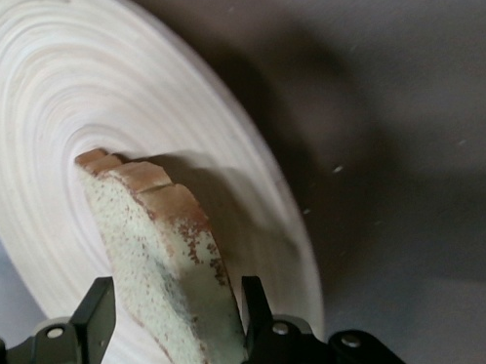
The plate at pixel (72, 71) is the target. How far do I shift sideways and vertically to align?
Go 6.4 centimeters left and 10.2 centimeters up.
Measured only along the gripper's pointing direction, how far away from the fingertips is the plate?
Estimated 7.2 centimeters.
